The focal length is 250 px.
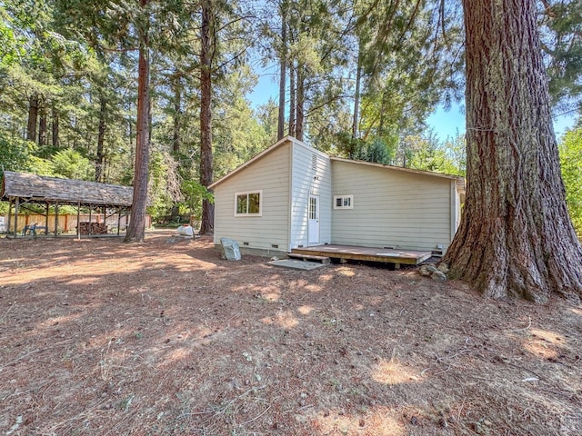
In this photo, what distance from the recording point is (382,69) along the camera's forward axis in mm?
8273

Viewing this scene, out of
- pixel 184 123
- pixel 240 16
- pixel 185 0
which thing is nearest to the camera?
pixel 185 0

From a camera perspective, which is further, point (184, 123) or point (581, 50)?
point (184, 123)

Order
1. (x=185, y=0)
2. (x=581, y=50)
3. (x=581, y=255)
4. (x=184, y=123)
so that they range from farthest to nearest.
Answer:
(x=184, y=123) > (x=185, y=0) > (x=581, y=50) > (x=581, y=255)

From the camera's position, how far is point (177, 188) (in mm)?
16375

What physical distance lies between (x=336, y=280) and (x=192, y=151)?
19.8 metres

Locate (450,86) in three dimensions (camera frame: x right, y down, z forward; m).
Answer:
(5.03, -4.14, 8.01)

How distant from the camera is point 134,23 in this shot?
6.90 metres

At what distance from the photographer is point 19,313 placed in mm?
3260

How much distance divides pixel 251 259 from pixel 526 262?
6.34 metres

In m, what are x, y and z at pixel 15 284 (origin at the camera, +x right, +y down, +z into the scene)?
(-4.82, 1.17, 4.45)

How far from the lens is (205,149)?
42.9 ft

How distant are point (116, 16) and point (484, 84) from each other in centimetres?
887

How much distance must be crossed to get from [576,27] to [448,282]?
257 inches

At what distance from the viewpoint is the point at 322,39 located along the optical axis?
8.88 metres

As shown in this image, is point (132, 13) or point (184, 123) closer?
point (132, 13)

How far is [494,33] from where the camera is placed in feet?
14.4

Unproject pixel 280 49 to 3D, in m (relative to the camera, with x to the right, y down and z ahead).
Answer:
(-0.42, -6.83, 10.28)

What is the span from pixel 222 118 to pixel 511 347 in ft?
66.8

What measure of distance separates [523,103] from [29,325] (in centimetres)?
768

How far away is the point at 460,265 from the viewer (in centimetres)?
458

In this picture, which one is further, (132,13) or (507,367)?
(132,13)

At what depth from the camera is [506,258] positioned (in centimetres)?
405
